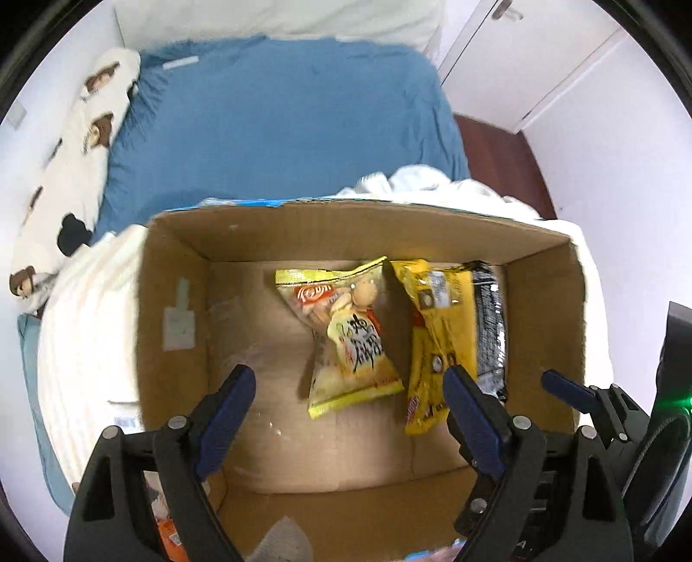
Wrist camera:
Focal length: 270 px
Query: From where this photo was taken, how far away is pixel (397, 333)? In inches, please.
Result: Depth: 9.4 inches.
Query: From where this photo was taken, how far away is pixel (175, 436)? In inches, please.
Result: Depth: 2.4 inches.
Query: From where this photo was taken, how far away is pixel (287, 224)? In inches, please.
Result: Depth: 6.0 inches.
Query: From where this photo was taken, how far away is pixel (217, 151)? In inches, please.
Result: Depth: 23.6 inches.
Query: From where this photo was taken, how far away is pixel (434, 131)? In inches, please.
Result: Depth: 28.9 inches.
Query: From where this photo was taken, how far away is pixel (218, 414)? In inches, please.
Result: Depth: 3.0 inches.
